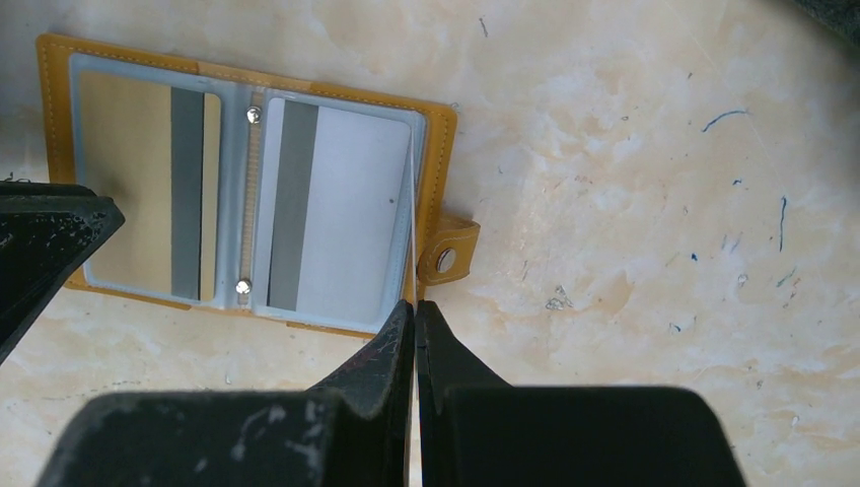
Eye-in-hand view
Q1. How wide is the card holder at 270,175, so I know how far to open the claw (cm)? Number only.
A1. 10.1

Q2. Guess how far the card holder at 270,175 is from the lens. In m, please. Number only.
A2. 0.171

